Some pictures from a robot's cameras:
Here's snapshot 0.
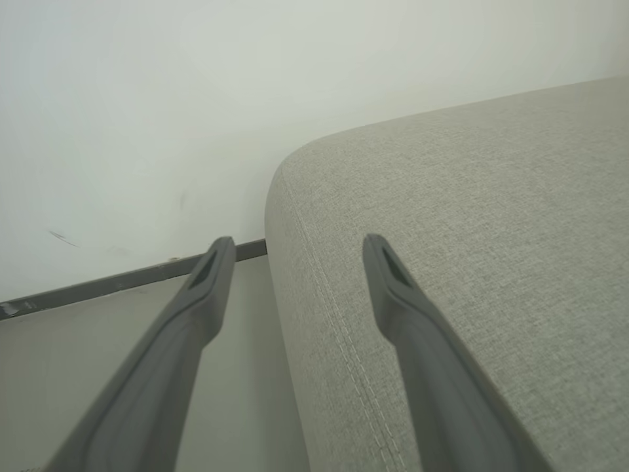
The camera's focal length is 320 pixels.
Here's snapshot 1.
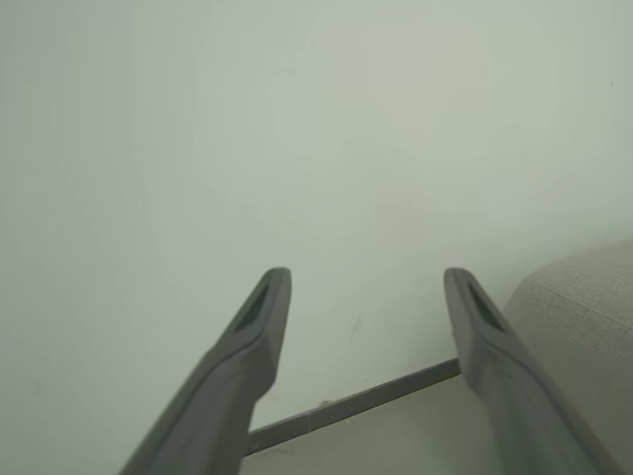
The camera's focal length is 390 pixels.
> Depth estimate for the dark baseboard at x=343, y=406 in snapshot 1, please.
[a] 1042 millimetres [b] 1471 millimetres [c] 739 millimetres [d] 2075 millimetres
c
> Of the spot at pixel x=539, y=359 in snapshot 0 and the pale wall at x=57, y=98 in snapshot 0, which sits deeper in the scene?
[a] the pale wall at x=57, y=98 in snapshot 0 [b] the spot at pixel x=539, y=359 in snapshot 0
a
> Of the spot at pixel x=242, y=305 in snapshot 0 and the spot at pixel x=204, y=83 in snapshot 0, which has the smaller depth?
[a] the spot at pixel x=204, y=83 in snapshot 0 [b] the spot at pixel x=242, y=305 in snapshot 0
a
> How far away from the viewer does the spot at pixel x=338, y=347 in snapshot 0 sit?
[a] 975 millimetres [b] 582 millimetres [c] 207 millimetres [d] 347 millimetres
c
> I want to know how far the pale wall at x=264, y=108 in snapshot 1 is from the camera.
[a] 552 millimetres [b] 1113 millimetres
a
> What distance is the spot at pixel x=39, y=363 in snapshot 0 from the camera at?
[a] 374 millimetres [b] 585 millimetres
b
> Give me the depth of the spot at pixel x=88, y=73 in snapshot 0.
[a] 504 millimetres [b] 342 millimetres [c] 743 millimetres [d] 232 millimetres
a
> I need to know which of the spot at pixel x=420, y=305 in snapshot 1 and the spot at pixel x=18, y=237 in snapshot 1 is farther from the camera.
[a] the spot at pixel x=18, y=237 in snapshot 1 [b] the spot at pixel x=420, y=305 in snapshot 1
b
